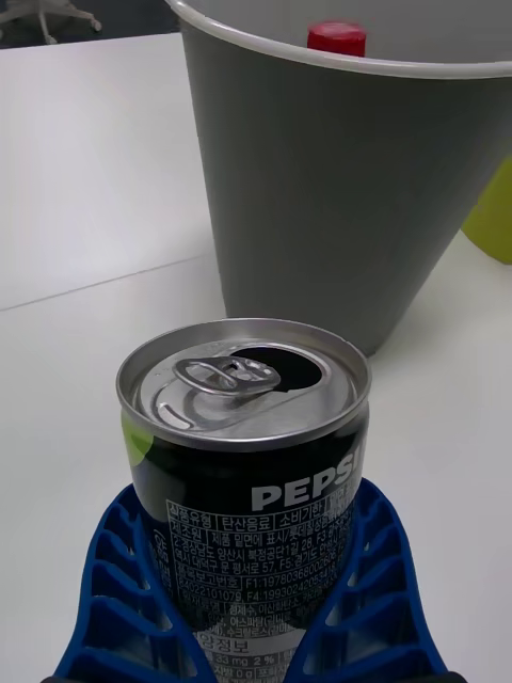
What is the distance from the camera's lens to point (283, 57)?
6.15 inches

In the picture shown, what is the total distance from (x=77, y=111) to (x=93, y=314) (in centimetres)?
38.8

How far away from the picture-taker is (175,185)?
1.603ft

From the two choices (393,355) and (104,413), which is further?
(393,355)

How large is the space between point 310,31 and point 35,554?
1.091ft

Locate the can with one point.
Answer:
(252, 471)

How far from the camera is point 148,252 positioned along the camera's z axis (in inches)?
16.43

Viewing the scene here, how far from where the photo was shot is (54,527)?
0.857 feet

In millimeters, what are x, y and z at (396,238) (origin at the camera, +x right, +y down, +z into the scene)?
(77, -57, 228)

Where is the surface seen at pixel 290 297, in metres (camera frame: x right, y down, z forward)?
(0.024, -0.030, 0.276)

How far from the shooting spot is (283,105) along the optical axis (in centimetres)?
17.6

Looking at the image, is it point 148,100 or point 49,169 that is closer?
point 49,169

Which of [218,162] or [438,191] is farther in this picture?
[218,162]

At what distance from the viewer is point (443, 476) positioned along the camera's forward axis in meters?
0.287

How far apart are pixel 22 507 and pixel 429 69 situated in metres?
0.317

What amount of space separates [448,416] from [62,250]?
38.2 cm

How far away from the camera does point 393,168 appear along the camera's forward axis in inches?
7.42

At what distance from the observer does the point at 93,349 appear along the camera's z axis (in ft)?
1.132
